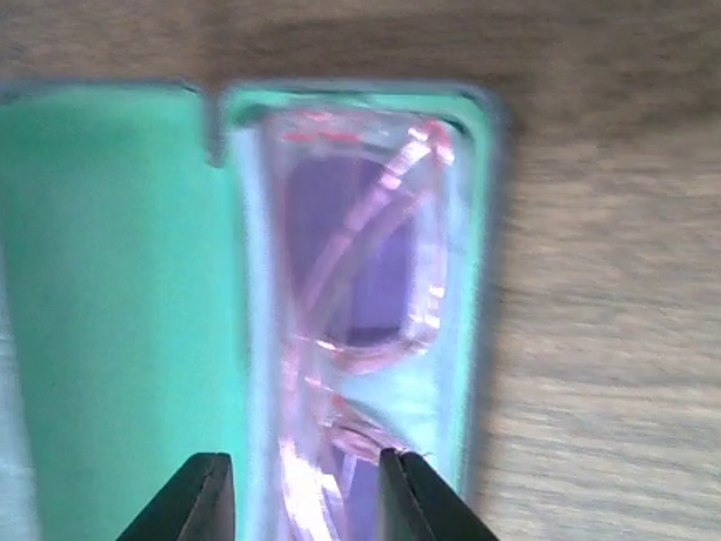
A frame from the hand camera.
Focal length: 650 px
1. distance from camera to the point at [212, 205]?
15.4 cm.
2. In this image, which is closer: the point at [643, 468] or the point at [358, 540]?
The point at [643, 468].
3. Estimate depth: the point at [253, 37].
16.1 cm.
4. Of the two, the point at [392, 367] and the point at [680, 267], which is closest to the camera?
The point at [680, 267].
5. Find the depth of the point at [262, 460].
18.1 cm.
